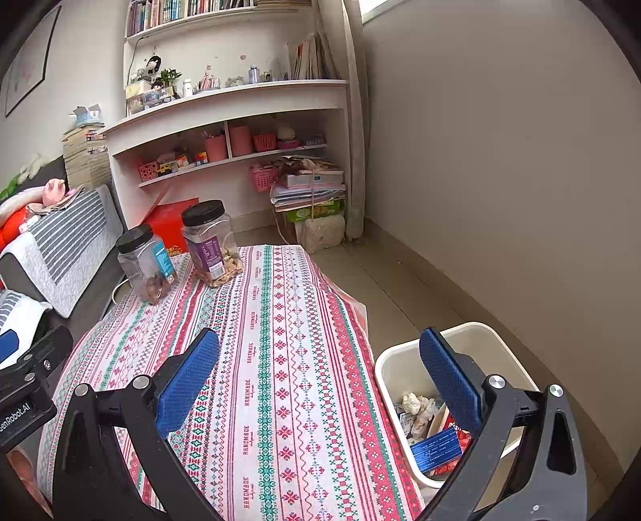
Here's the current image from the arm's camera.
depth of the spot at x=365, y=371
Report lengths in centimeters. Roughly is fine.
~31 cm.
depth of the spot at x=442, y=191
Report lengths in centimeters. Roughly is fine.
~69 cm.
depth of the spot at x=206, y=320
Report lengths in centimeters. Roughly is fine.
~42 cm.
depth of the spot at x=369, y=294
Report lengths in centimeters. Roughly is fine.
~86 cm.
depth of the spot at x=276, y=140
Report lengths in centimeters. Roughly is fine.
~109 cm.
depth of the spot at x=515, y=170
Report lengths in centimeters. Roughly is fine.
~43 cm.
